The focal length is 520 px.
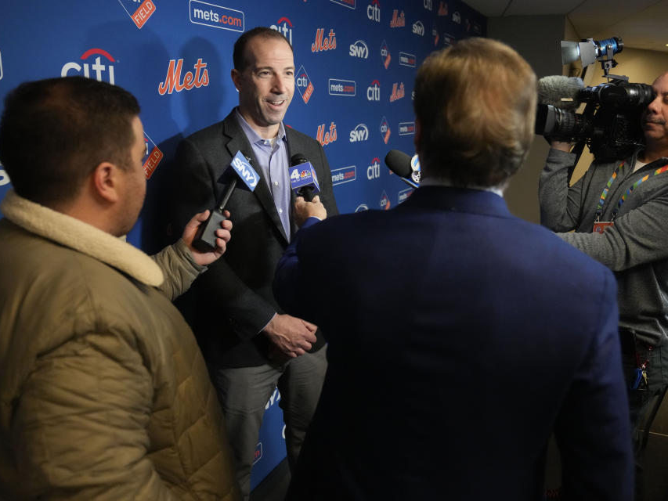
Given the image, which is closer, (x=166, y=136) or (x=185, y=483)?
(x=185, y=483)

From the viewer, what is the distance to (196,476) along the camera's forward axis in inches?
34.3

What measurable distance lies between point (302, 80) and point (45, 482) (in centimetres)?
190

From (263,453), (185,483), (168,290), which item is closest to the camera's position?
(185,483)

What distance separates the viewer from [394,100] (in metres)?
3.29

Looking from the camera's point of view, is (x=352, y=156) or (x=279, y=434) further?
(x=352, y=156)

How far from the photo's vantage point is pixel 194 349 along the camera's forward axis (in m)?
0.90

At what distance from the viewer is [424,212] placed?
742 mm

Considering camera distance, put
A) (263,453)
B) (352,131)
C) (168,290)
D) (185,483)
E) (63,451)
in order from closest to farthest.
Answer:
(63,451) → (185,483) → (168,290) → (263,453) → (352,131)

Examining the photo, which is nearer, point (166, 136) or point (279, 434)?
point (166, 136)

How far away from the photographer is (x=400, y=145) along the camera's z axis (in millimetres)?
3468

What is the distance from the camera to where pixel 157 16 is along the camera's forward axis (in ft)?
4.89

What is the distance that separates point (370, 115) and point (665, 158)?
1.70 metres

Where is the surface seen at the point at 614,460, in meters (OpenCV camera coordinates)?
(0.40, 0.30, 0.73)

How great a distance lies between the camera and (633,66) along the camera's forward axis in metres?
8.74

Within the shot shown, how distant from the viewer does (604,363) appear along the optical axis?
0.69 m

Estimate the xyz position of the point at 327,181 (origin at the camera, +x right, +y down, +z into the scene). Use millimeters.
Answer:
(-22, -246, 1829)

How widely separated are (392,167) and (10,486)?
1137 mm

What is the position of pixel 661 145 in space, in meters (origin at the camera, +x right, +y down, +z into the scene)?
(1.00, -0.32, 1.56)

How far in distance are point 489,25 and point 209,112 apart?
4234 millimetres

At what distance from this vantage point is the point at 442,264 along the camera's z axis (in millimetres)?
691

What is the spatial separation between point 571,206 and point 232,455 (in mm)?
1421

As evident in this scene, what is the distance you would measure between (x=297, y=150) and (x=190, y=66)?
424 millimetres
